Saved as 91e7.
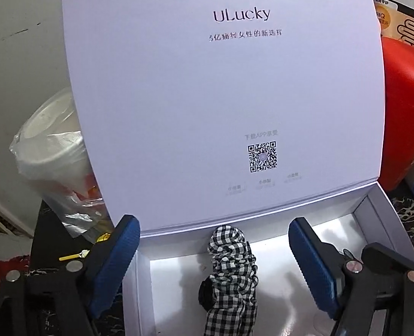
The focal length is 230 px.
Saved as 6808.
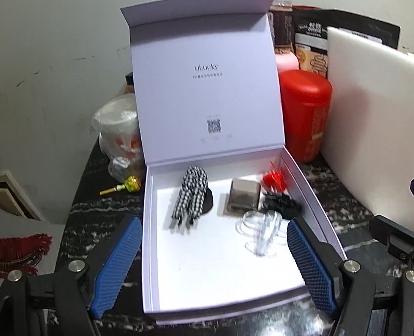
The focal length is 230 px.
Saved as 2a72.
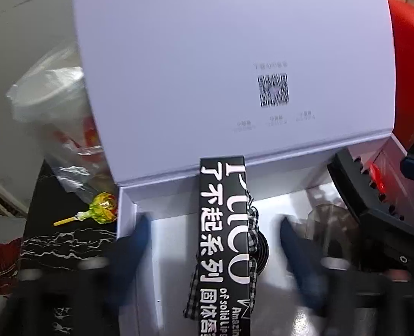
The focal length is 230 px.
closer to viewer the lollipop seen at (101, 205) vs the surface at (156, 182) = the surface at (156, 182)
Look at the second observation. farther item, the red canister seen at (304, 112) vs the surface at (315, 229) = the red canister seen at (304, 112)
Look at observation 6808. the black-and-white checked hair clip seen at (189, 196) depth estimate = 32.2 cm
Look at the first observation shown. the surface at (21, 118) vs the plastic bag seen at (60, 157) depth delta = 19.0 cm
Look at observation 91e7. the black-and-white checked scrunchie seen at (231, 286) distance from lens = 13.9 cm
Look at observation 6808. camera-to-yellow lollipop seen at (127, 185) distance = 38.3 cm
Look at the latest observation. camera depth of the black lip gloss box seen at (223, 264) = 10.8 cm
